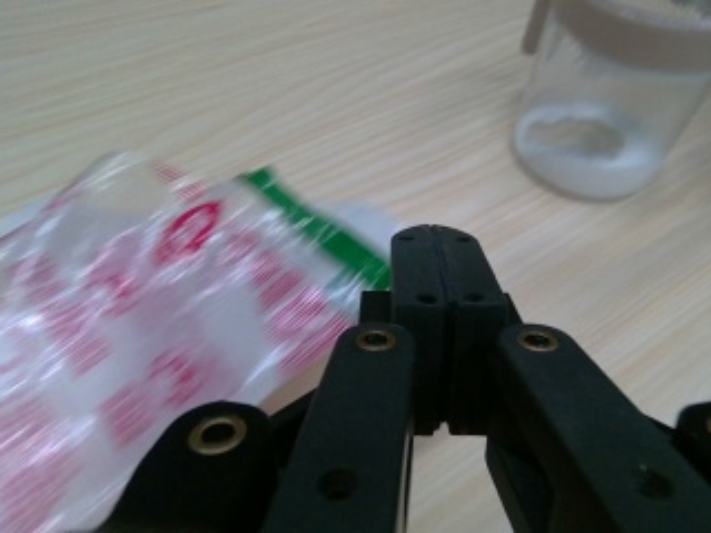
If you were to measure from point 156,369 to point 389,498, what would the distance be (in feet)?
0.403

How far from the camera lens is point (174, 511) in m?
0.051

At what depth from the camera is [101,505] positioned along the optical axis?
0.133 meters

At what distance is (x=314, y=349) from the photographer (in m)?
0.144

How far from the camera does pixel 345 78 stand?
30.4 cm

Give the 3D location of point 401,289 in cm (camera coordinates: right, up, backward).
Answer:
(0.9, -0.4, -8.8)

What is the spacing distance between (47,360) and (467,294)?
13.4 centimetres

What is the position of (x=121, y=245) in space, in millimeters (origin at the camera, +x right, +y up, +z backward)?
(-81, 7, -176)

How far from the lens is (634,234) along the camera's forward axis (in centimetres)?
22.7

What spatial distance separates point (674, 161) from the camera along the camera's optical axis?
257 millimetres

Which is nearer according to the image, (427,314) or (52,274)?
(427,314)

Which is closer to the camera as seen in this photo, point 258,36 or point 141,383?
point 141,383

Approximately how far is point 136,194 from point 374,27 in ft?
0.763

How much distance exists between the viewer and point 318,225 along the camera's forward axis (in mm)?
166

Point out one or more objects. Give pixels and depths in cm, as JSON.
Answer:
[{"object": "jar", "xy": [616, 101], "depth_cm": 19.8}, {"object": "bag", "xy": [94, 334], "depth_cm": 16.0}]

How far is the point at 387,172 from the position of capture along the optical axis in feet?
0.837

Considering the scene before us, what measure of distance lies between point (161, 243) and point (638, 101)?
201 millimetres

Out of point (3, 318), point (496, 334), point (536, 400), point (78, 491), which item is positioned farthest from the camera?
point (3, 318)
